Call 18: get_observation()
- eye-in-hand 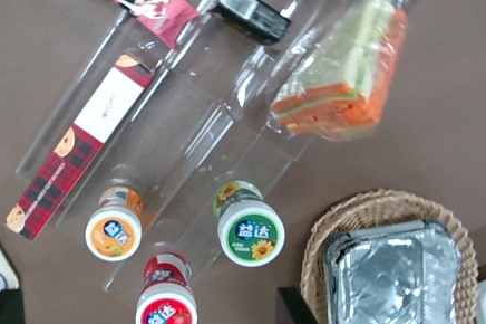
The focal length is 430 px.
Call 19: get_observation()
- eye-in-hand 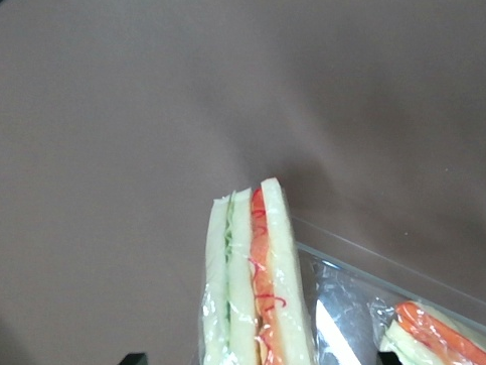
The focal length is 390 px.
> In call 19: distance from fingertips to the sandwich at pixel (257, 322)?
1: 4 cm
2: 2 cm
1
